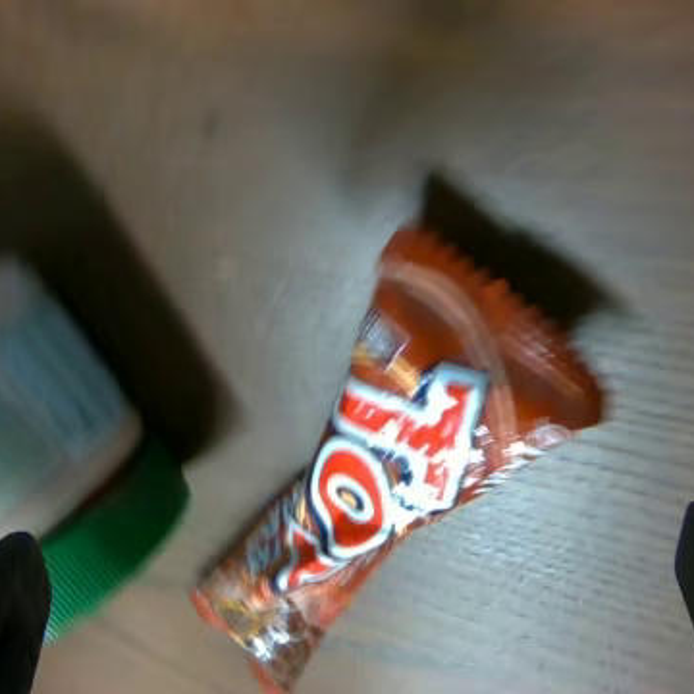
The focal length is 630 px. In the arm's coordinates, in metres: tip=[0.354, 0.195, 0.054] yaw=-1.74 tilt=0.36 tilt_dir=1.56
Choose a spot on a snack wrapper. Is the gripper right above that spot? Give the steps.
Snack wrapper: pixel (469, 394)
Going straight down, the gripper lands at: (412, 434)
Offset right in the picture: about 0.010 m
Offset up in the picture: about 0.011 m
Picture right, in the arm's axes = (cos(yaw), sin(yaw)) = (cos(-1.74), sin(-1.74)) = (-0.168, -0.986)
Picture up, in the arm's axes = (-sin(yaw), cos(yaw)) = (0.986, -0.168)
Move = offset right * picture right + offset up * picture up = 0.010 * (-0.168, -0.986) + 0.011 * (0.986, -0.168) = (0.009, -0.012) m
Goal = tip + move = (0.354, 0.195) + (0.009, -0.012) = (0.363, 0.183) m
Distance to move = sqrt(0.009^2 + (-0.012)^2) = 0.015 m
Lined up (within 0.02 m)? 0.015 < 0.02, so yes
